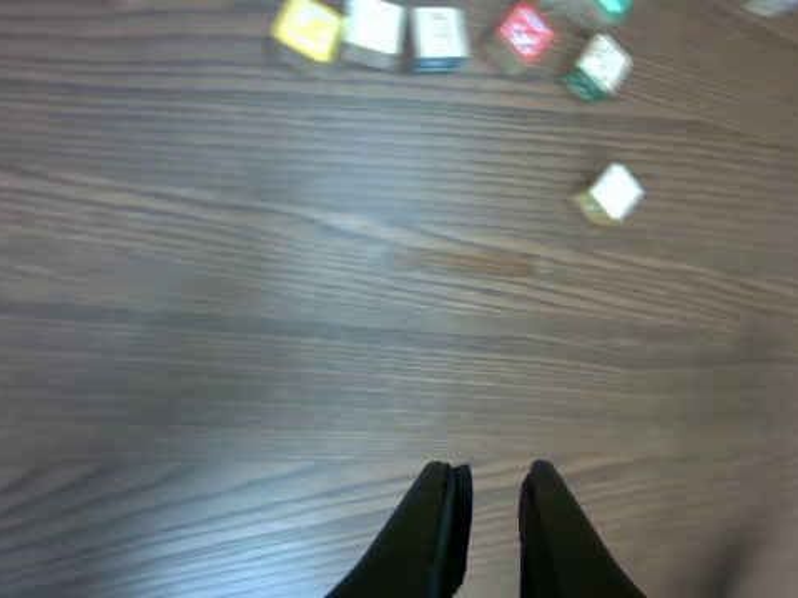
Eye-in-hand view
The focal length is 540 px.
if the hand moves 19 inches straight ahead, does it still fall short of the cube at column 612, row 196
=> no
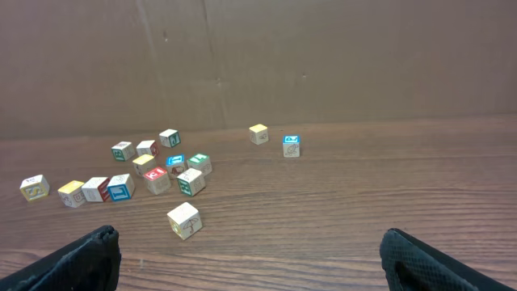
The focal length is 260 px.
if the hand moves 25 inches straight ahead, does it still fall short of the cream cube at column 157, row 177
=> no
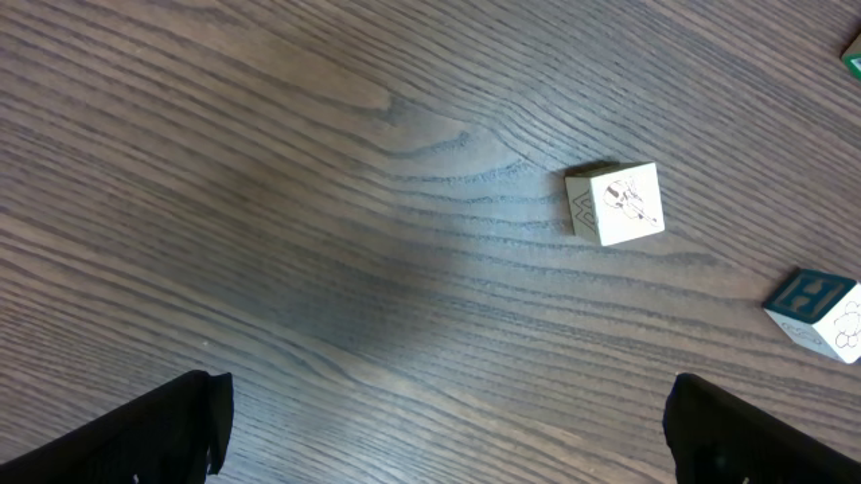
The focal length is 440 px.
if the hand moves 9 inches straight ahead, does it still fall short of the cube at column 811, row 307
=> no
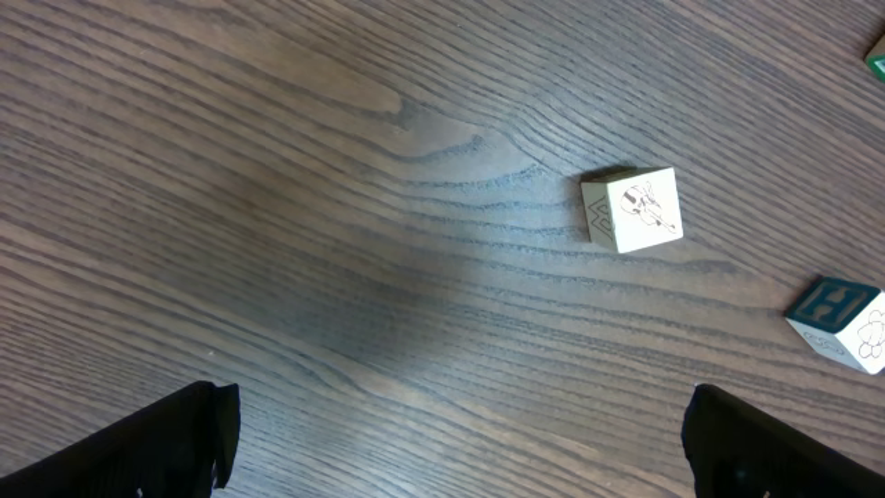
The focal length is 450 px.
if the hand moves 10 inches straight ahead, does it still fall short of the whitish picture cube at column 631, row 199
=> no
